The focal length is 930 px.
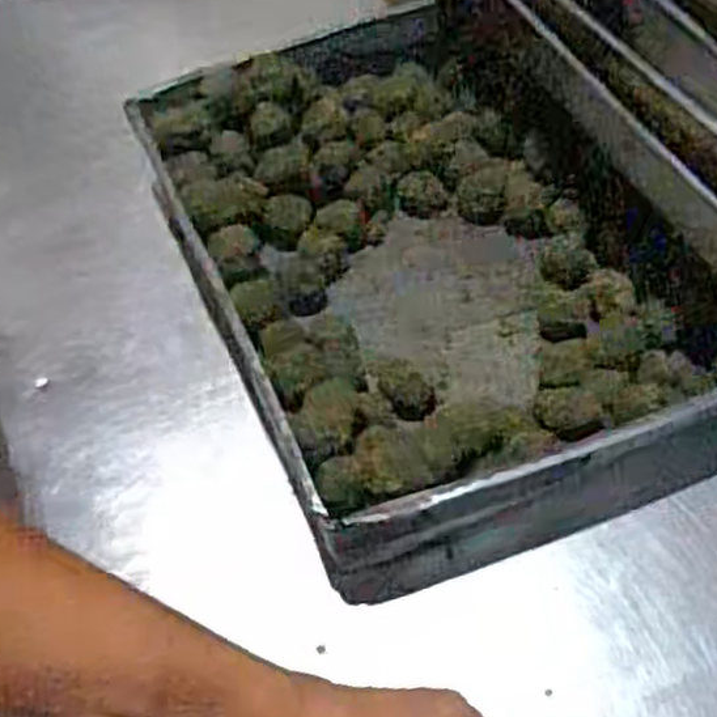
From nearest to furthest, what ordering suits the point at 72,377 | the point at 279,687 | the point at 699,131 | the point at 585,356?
the point at 279,687 < the point at 699,131 < the point at 585,356 < the point at 72,377

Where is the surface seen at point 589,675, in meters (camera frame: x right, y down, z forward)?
(0.117, 0.162, 0.457)

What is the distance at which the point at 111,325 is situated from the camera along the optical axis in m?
0.632

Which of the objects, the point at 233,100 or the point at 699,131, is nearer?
the point at 699,131

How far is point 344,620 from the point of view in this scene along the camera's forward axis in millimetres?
491

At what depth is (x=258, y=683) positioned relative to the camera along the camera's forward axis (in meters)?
0.364

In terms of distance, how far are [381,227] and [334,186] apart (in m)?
0.042

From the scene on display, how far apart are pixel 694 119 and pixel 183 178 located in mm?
324

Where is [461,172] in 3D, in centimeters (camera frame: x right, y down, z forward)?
(7.3, -13.1, 65.4)

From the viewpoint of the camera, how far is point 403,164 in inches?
25.84

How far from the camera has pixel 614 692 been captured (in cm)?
45.1

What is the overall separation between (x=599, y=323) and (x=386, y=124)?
215 millimetres

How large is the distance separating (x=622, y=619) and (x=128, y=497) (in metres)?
0.285

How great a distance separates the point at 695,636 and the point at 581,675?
65 millimetres

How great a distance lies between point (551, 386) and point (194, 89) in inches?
12.29

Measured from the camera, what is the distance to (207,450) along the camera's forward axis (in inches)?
22.49

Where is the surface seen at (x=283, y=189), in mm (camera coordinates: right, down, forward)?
(-48, -112, 636)

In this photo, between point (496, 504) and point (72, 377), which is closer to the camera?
point (496, 504)

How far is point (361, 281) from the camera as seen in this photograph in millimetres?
618

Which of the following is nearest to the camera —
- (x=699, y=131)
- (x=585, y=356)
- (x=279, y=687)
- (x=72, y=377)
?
(x=279, y=687)

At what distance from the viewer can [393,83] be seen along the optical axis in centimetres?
67.7

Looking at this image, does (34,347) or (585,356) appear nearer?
(585,356)

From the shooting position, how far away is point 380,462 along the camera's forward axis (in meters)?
0.483
